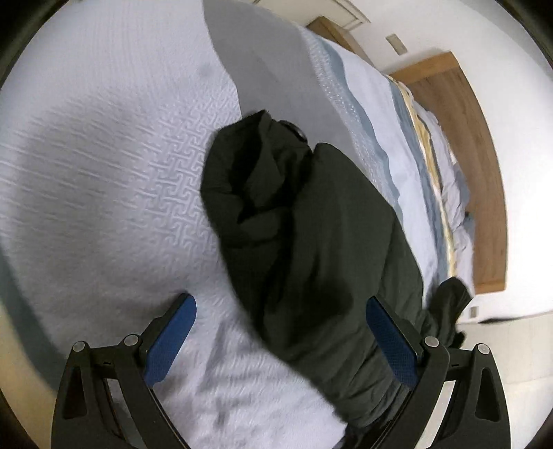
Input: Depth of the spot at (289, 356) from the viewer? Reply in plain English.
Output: Measured from the camera, the spot at (289, 356) is 0.133 m away.
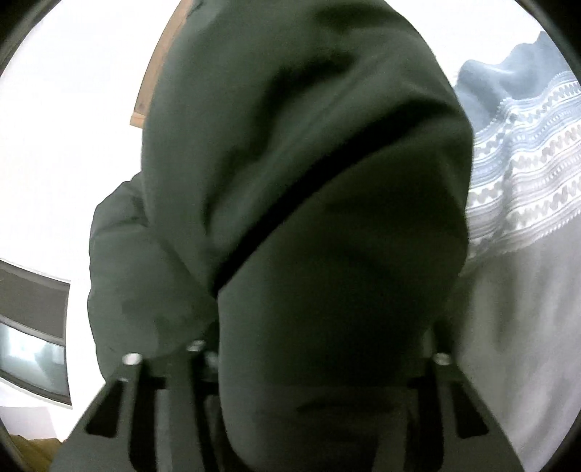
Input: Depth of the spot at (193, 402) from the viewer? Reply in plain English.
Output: Measured from the camera, the spot at (193, 402) is 0.051 m away.
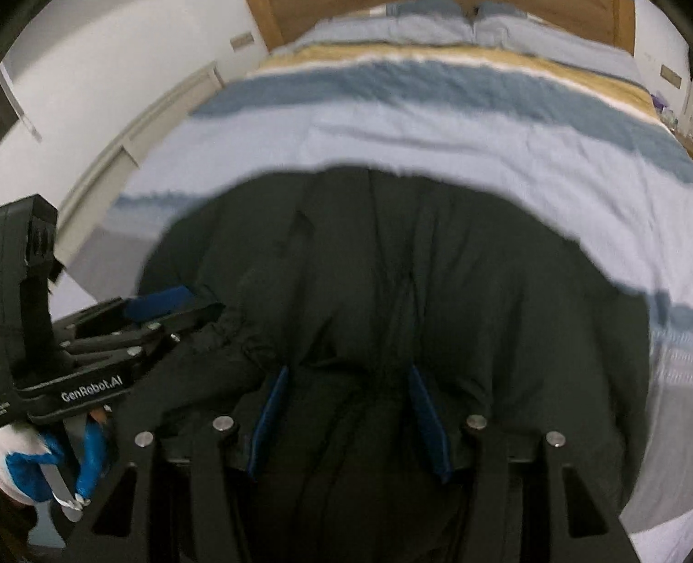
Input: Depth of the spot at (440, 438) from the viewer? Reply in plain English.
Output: Measured from the camera, the spot at (440, 438) is 0.071 m away.
